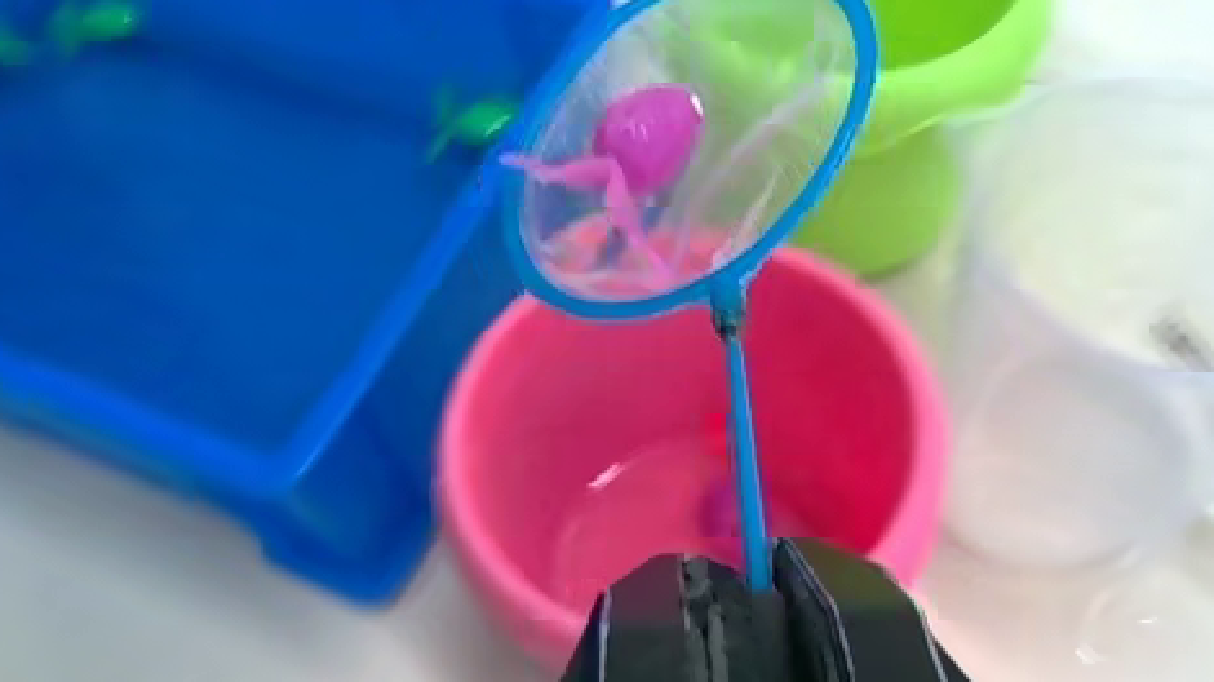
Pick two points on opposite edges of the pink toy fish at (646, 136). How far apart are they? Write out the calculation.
Real span ~ 2.5 cm
Edge pixels: (603, 196), (684, 85)
Span in the image = sqrt((684 - 603)**2 + (196 - 85)**2) = 137 px
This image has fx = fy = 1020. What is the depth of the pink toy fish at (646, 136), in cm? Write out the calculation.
Distance = focal length * real span / span in the image = 1020 * 2.5 / 137 = 18.6 cm
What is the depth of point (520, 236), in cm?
18.4
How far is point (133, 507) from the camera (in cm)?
31.9
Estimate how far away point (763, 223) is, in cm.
17.1
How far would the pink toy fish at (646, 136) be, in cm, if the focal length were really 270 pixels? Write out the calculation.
Distance = focal length * real span / span in the image = 270 * 2.5 / 137 = 4.9 cm
